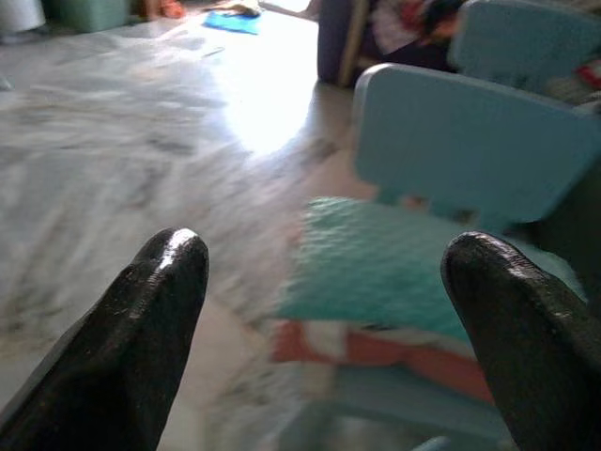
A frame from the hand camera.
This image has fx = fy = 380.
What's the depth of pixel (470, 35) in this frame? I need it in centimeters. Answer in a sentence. In camera coordinates, pixel (470, 35) has a depth of 115.6 cm.
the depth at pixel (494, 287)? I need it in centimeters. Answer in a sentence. The distance from the camera to pixel (494, 287) is 8.1 cm.
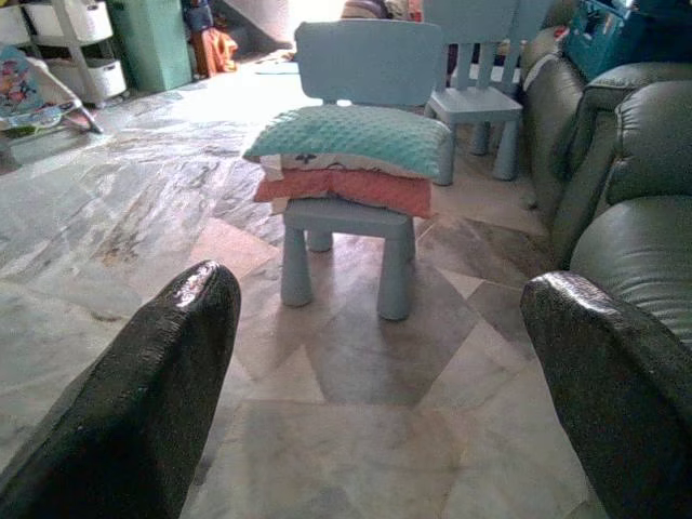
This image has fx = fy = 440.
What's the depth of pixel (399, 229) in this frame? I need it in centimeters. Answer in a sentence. In camera coordinates, pixel (399, 229) has a depth of 104.3 cm.
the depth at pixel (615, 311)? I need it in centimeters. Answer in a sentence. The distance from the camera to pixel (615, 311) is 7.7 cm.
